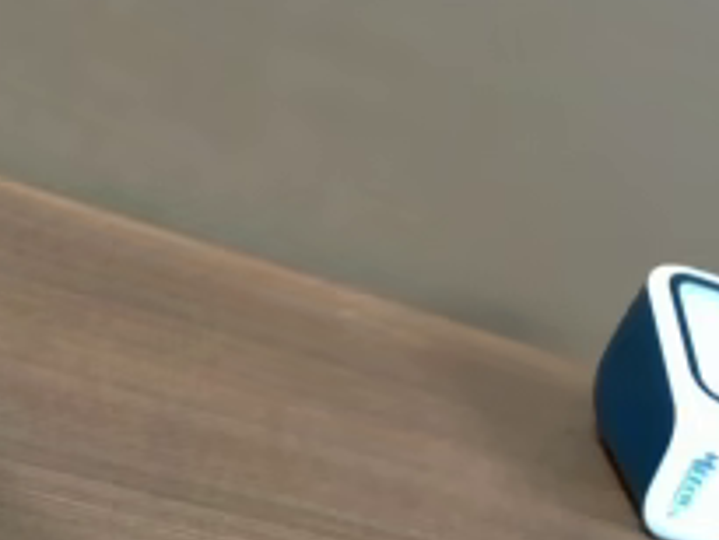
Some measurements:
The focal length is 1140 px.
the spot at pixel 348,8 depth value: 60 cm.
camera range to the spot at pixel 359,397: 54 cm.
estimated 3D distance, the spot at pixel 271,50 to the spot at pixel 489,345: 20 cm.
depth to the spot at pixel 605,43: 62 cm.
